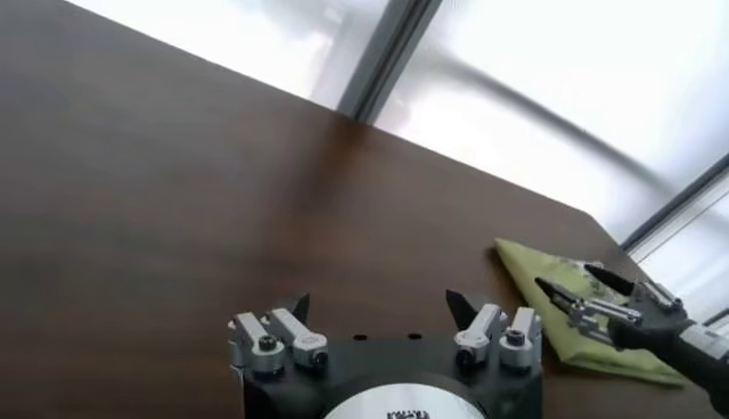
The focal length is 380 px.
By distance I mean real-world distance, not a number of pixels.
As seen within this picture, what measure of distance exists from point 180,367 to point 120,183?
6.81 inches

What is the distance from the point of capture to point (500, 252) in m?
0.540

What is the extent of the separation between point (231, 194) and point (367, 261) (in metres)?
0.154

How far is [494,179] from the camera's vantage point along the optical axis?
776mm

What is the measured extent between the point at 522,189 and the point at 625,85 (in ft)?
1.443

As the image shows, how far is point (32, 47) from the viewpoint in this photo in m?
0.392

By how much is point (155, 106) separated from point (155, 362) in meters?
0.304

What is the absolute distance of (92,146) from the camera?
0.331 metres

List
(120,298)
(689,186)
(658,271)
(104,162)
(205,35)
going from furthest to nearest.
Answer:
1. (658,271)
2. (689,186)
3. (205,35)
4. (104,162)
5. (120,298)

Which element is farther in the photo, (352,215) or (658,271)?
(658,271)

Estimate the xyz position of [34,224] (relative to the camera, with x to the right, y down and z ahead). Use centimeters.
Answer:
(-22.8, 1.0, 25.5)

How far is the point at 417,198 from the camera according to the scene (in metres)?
0.554

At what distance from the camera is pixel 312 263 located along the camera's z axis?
0.356 metres

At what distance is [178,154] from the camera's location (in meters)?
0.379

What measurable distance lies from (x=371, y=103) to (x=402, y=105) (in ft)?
0.262

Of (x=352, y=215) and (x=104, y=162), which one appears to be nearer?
(x=104, y=162)

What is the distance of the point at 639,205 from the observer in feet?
4.108

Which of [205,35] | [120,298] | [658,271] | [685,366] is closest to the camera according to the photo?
[120,298]

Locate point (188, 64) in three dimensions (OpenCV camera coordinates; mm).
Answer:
(-252, -207, 527)

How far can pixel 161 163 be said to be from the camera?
1.173ft

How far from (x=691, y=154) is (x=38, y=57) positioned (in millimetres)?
1536

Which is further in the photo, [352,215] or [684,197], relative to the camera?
[684,197]

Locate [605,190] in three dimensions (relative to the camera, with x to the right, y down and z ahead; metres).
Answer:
(0.760, -0.064, 1.180)
